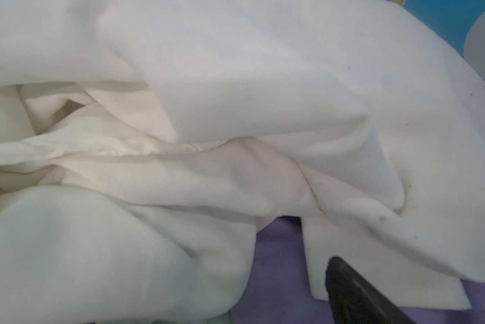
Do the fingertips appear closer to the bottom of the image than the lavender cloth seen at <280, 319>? no
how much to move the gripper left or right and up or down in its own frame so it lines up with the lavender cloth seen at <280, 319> right: 3.8 cm and down: 4.8 cm
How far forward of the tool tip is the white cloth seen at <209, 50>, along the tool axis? 1.0 cm
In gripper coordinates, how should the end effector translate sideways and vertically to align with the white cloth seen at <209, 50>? right: 0.1 cm and up: 7.9 cm
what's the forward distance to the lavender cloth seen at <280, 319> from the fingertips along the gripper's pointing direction 0.7 cm
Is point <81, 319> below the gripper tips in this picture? yes
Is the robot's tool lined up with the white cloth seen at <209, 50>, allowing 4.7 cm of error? no
